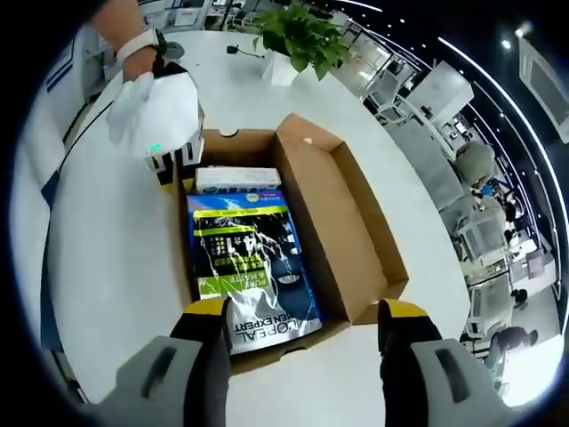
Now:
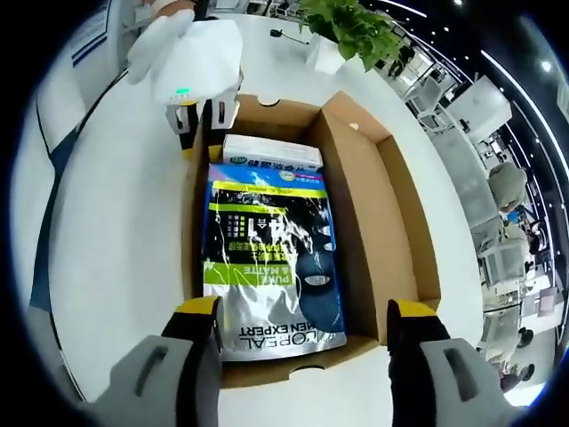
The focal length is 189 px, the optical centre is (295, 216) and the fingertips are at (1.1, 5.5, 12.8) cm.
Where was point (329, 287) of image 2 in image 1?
[300, 283]
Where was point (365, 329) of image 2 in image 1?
[336, 313]
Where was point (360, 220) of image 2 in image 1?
[317, 226]
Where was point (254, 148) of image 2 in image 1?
[221, 178]
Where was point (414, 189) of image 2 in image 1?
[369, 189]
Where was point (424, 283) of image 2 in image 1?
[390, 269]
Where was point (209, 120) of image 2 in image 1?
[180, 158]
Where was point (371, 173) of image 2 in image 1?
[326, 181]
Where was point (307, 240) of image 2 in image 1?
[275, 248]
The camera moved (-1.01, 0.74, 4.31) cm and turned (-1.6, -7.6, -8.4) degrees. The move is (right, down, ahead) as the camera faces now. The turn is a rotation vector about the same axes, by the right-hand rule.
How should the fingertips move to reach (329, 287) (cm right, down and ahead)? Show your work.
Same point in image 1: (300, 283)
Lens distortion: too large to triangulate
Depth by eye ~ 17.2 cm
Right of the camera ~ 3.3 cm
Down from the camera ~ 6.9 cm
Offset = (right, down, depth) - fingertips = (3.3, 6.9, 17.2) - (1.1, 5.5, 12.8) = (2.2, 1.4, 4.4) cm
Between the fingers? no
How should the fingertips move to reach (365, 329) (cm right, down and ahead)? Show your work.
Same point in image 1: (336, 313)
Lens distortion: too large to triangulate
Depth by eye ~ 15.6 cm
Right of the camera ~ 7.1 cm
Down from the camera ~ 11.4 cm
Offset = (right, down, depth) - fingertips = (7.1, 11.4, 15.6) - (1.1, 5.5, 12.8) = (6.0, 5.9, 2.8) cm
Between the fingers? no
